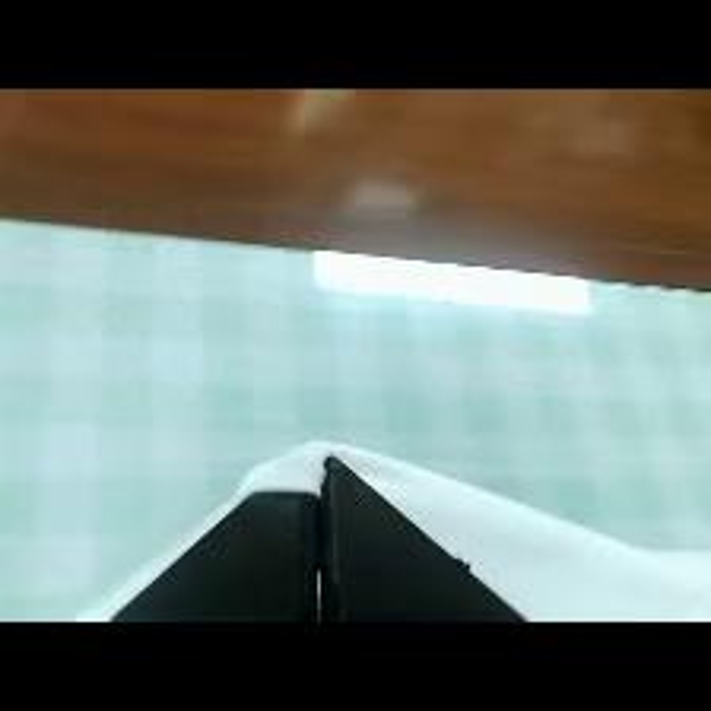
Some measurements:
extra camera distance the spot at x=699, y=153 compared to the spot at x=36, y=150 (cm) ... 32.5
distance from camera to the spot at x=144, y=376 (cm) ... 58.5
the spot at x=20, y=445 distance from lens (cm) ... 52.9
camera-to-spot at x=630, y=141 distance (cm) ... 93.5
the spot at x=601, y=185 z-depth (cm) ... 87.6
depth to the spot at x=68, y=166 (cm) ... 65.0
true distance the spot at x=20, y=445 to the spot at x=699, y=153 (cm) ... 87.9
